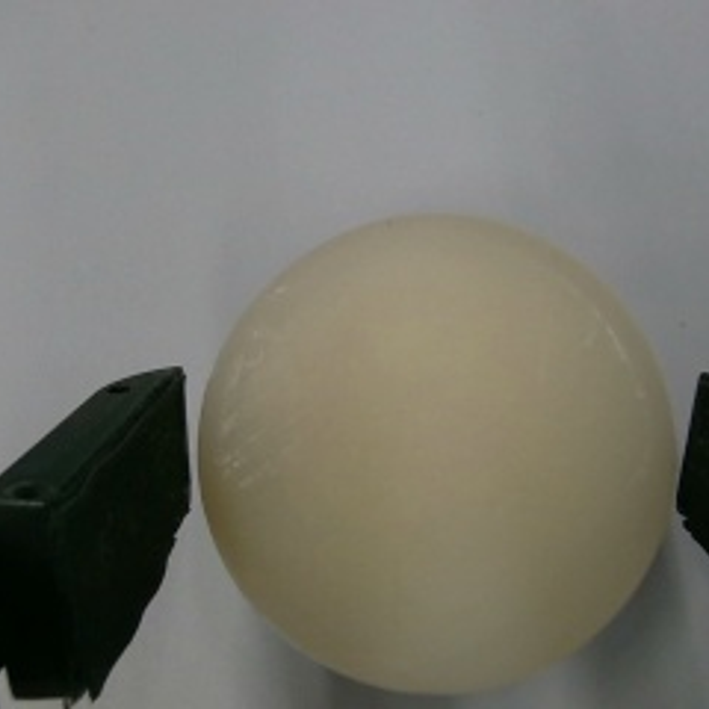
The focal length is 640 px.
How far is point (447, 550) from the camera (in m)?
0.078
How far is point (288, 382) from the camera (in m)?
0.086
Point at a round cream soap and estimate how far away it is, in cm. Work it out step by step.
Pixel: (438, 450)
Edges: (269, 285), (605, 622)
Size in the image = sqrt((605 - 269)**2 + (622 - 285)**2) = 476 px
Real size ~ 6.1 cm
Distance from the camera = focal length * real size / size in the image = 640 * 6.1 / 476 = 8.2 cm
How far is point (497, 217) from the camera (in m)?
0.122
